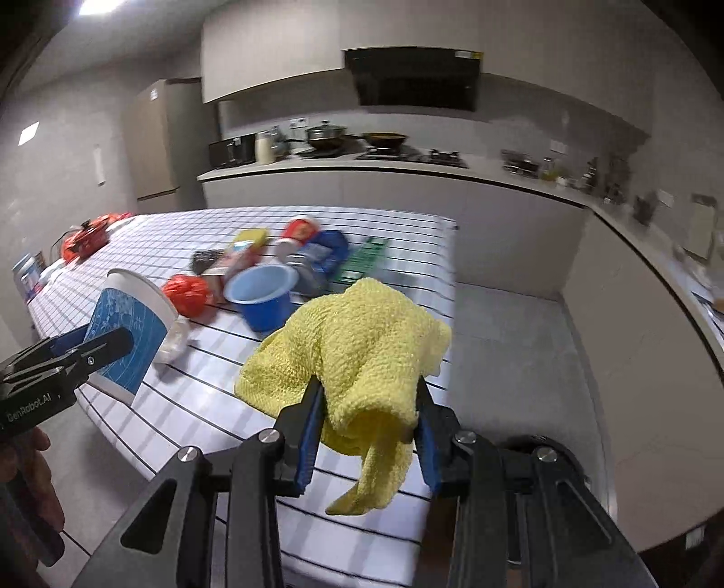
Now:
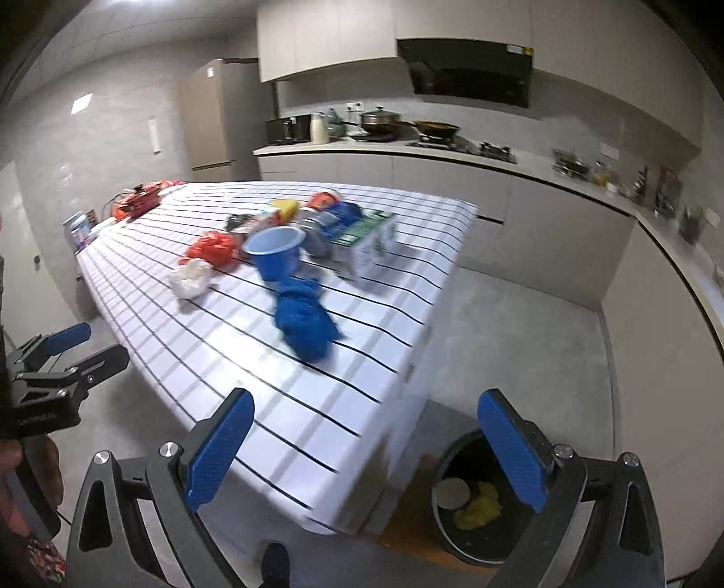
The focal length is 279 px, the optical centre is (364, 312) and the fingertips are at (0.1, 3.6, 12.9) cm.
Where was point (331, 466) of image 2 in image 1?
[411, 538]
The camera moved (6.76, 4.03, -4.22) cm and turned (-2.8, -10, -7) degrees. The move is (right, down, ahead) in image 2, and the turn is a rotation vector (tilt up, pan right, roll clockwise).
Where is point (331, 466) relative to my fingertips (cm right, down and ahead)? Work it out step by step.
In image 1: (411, 538)
Lens distortion: too large to triangulate
Depth by eye ~ 19.7 cm
Right of the camera ~ -2.6 cm
Down from the camera ~ 12.3 cm
From the fingertips = (right, down, depth) - fingertips = (-2.6, 12.3, 19.7) - (0.1, 3.6, 12.9) = (-2.7, 8.7, 6.8) cm
Would closing now pinch that exact spot? no
